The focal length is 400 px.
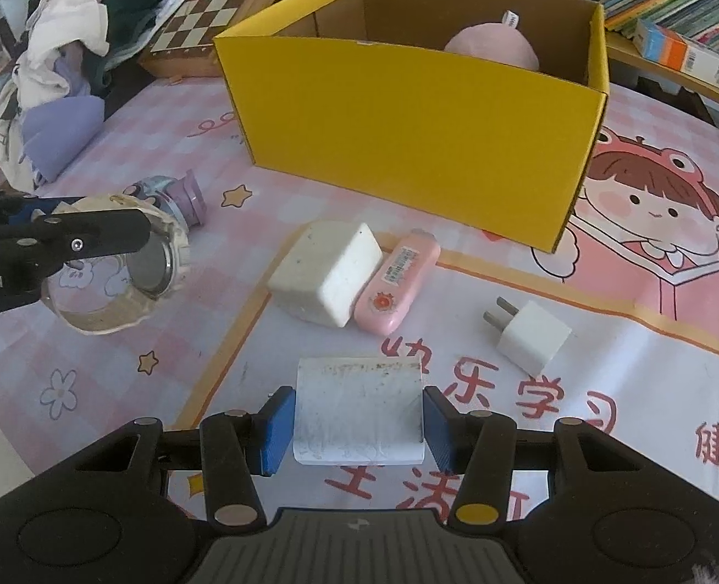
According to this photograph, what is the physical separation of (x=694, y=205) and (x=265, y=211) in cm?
35.8

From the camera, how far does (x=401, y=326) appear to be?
0.23 m

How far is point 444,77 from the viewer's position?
0.18 meters

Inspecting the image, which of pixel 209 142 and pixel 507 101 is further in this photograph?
pixel 209 142

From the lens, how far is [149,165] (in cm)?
34.8

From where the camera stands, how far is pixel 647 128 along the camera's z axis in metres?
0.32

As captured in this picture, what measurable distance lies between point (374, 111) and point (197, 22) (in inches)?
14.97

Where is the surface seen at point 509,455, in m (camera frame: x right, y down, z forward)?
(0.031, 0.034, 0.077)

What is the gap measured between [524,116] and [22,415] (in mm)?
369

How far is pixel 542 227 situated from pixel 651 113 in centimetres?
28.9

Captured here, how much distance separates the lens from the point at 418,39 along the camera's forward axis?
1.196ft

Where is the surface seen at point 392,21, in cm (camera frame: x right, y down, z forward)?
(3.5, -28.1, 35.9)

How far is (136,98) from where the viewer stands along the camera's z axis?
45.1 cm

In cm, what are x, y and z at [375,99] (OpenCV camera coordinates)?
(0.9, -10.8, 21.3)

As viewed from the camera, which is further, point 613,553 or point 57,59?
point 57,59

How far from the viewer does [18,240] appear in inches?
3.52

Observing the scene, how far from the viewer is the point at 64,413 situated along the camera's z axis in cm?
21.1

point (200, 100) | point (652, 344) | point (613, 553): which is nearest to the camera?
point (613, 553)

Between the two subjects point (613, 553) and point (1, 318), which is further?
point (1, 318)

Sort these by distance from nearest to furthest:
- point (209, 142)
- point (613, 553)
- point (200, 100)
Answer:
point (613, 553), point (209, 142), point (200, 100)

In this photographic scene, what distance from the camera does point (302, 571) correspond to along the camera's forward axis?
4.2 centimetres

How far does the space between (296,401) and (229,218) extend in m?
0.19

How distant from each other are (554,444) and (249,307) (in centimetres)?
19.9
